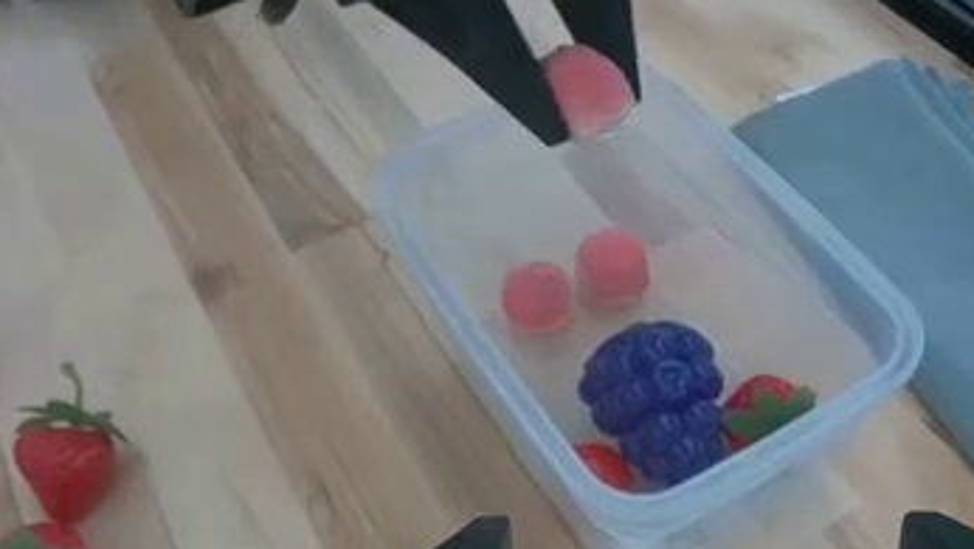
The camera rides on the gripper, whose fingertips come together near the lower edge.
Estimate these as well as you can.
### How close are the fingertips to the red strawberry seen at column 767, row 401, distance-wise? (in centimeters)
21.9 cm

